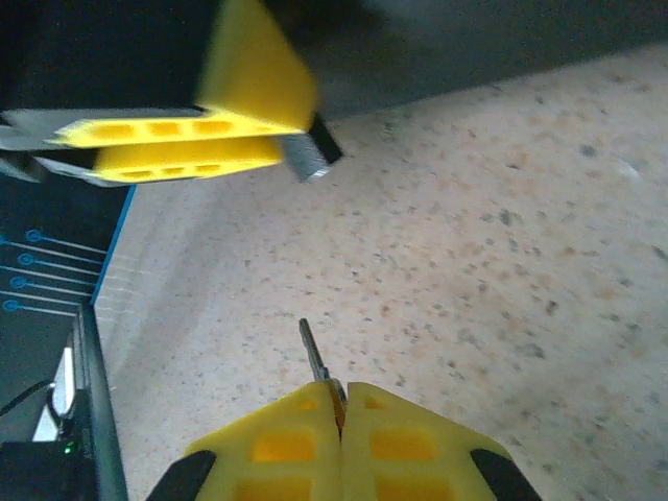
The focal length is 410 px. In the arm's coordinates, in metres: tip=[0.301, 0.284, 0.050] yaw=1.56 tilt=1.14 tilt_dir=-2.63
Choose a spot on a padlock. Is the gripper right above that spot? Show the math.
Padlock: at (309, 157)
Going straight down, the gripper lands at: (445, 414)
Error right in the picture: about -0.009 m
Error up in the picture: about 0.073 m
Picture right, in the arm's axes = (cos(yaw), sin(yaw)) = (cos(1.56), sin(1.56)) = (0.011, 1.000)
Picture up, in the arm's axes = (-sin(yaw), cos(yaw)) = (-1.000, 0.011)
Move = error right * picture right + error up * picture up = -0.009 * (0.011, 1.000) + 0.073 * (-1.000, 0.011) = (-0.073, -0.008) m
New position = tip + move = (0.301, 0.284) + (-0.073, -0.008) = (0.228, 0.276) m
Length of the move = sqrt((-0.073)^2 + (-0.008)^2) = 0.073 m
Lined up (within 0.02 m)? 0.073 >= 0.02, so no
